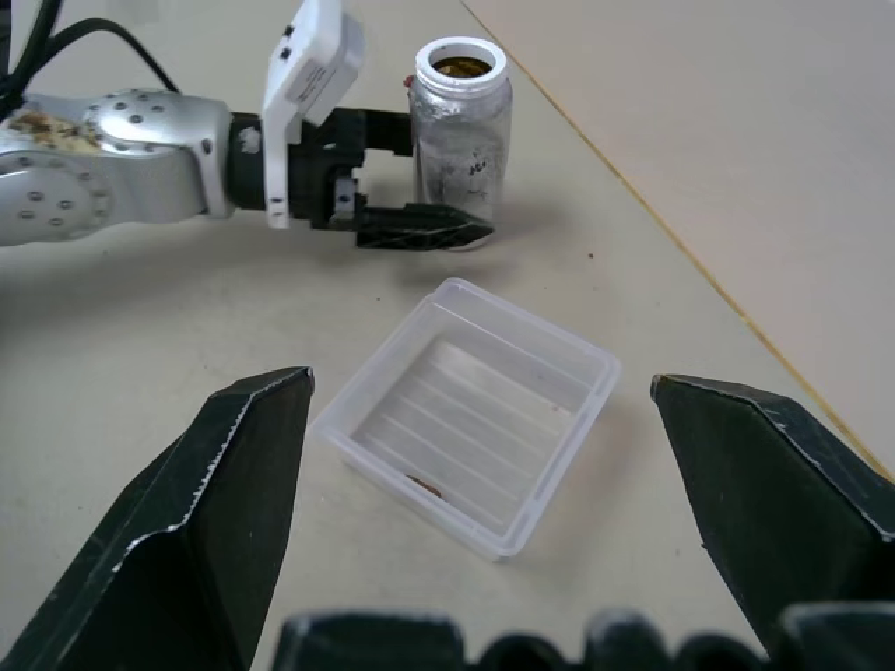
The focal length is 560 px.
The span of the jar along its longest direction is 9.3 cm.
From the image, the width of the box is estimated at 11.0 cm.
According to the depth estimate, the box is 28.2 cm from the camera.
